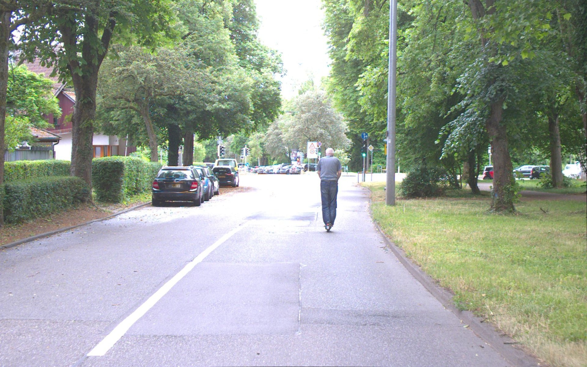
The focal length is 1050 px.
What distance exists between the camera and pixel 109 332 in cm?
960

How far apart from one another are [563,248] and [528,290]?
645 cm

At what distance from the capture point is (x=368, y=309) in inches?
451

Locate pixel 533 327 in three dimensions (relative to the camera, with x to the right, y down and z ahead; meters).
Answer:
(2.17, 1.32, 9.39)

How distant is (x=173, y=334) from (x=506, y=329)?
3.01 m

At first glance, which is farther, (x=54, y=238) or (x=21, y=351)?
(x=54, y=238)

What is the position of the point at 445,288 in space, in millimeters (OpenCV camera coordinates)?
(1854, 1302, 12620)

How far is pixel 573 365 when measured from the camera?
7324mm

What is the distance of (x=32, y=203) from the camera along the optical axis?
23.0 m

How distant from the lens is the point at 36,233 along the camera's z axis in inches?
859

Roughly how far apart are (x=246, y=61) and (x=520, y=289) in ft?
157

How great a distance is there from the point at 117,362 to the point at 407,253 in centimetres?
1016

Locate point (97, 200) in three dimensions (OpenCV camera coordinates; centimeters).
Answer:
(-560, 60, 3032)

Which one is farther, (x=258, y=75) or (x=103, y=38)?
(x=258, y=75)

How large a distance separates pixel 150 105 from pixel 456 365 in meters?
44.0

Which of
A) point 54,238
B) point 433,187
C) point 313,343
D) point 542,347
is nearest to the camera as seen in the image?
point 542,347

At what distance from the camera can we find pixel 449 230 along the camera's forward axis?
2266cm

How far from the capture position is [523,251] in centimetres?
1735

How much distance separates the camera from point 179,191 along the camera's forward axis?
3734 cm

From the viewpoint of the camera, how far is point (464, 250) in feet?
57.0

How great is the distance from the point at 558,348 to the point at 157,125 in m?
44.3

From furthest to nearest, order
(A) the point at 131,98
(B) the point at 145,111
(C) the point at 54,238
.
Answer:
(B) the point at 145,111 > (A) the point at 131,98 > (C) the point at 54,238

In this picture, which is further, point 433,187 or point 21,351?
point 433,187
